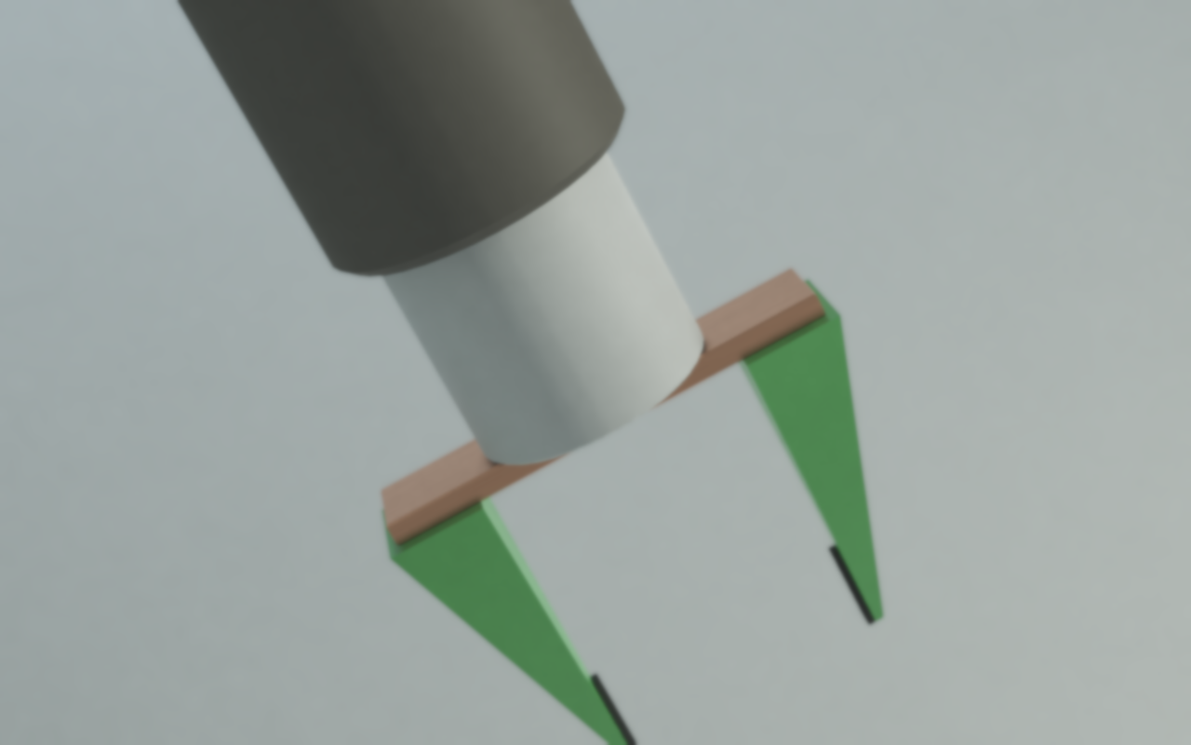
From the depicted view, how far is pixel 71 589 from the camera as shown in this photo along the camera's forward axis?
962 millimetres

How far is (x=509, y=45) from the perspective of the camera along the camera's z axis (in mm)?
456

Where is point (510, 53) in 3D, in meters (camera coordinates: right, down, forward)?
(-0.017, -0.065, 0.456)

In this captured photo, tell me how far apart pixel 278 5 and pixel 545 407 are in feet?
0.341

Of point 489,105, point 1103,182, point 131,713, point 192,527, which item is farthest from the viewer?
point 1103,182

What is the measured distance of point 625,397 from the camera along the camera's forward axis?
48.6 cm

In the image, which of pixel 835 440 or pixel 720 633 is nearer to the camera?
pixel 835 440

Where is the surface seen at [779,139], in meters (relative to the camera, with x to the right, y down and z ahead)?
(0.093, -0.118, 1.141)

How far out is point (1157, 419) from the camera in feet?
3.366

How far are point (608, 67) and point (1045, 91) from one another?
8.93 inches

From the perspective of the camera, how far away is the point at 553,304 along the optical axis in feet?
1.564

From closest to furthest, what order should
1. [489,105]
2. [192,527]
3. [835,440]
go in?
[489,105], [835,440], [192,527]

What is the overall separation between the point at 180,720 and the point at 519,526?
16.9cm

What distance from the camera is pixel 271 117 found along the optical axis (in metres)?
0.463

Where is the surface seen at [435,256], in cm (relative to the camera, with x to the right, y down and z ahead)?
(-3.3, -2.4, 46.6)

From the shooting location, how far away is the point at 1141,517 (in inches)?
39.00

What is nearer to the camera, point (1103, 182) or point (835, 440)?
point (835, 440)

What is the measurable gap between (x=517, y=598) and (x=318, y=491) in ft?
1.615

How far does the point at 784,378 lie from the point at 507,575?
3.04 inches

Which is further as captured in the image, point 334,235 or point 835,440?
point 835,440

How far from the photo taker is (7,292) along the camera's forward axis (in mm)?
1070

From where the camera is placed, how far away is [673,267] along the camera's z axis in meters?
1.084

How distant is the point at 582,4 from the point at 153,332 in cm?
30.8
